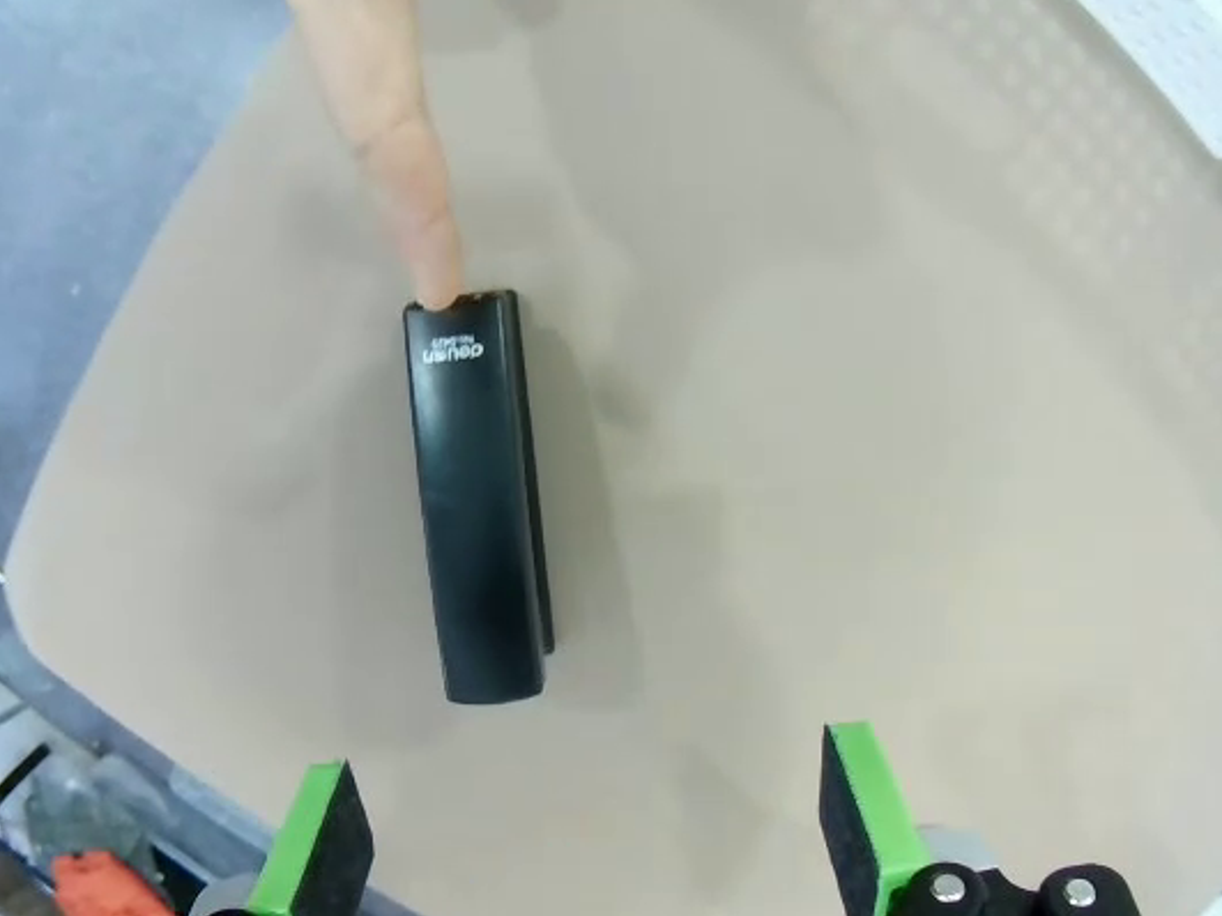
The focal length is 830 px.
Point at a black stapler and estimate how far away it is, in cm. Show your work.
Location: (468, 367)
Endpoints: (458, 299), (501, 700)
Size in pixels = √((501 - 458)² + (700 - 299)²) = 403 px
Real size ≈ 11.0 cm
Distance = focal length × real size / size in pixels = 830 × 11.0 / 403 = 22.7 cm
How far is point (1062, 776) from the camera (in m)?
0.29
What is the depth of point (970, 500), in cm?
25.9
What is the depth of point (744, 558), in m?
0.27
